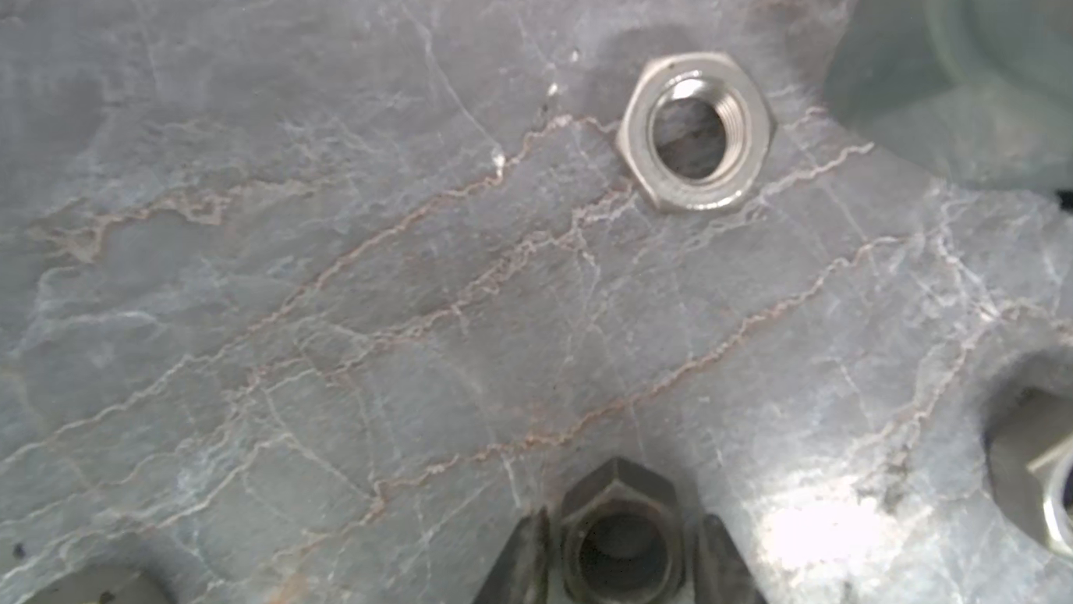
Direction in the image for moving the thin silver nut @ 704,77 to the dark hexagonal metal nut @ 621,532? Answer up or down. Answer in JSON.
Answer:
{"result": "down"}
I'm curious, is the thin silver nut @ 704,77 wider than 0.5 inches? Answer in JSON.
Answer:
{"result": true}
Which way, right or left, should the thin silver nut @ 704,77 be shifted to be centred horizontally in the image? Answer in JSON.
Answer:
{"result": "left"}
